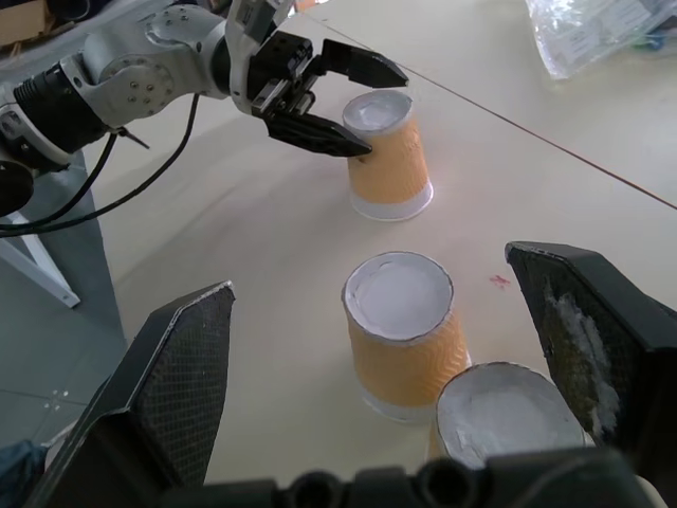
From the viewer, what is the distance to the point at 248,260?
347mm

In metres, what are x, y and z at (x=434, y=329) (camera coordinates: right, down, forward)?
(0.046, 0.035, 0.190)

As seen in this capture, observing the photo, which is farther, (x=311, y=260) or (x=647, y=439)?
(x=311, y=260)

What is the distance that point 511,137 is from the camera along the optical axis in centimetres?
39.1

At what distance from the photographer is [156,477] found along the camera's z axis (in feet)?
0.213

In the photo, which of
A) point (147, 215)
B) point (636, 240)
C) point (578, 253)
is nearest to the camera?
point (578, 253)

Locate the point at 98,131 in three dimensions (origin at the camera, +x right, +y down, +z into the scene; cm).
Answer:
(-18.6, -9.7, 32.8)

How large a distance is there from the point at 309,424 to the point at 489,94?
0.375 metres

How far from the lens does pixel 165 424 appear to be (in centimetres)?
6.5

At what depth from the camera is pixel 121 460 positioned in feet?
0.198

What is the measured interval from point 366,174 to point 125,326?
0.224 metres

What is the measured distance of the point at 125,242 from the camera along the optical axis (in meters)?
0.383

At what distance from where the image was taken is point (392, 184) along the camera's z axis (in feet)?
1.068

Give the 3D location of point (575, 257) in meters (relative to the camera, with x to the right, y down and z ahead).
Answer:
(0.044, 0.001, 0.075)

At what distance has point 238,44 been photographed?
286 mm

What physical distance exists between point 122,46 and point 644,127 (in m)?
0.438

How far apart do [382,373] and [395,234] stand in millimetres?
148

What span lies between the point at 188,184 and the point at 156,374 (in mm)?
390

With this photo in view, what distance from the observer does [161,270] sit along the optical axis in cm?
35.7

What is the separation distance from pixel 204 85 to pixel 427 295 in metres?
0.246

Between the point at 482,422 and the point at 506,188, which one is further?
the point at 506,188

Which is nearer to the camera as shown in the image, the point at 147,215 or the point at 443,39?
the point at 147,215

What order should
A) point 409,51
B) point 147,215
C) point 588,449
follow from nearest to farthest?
point 588,449
point 147,215
point 409,51
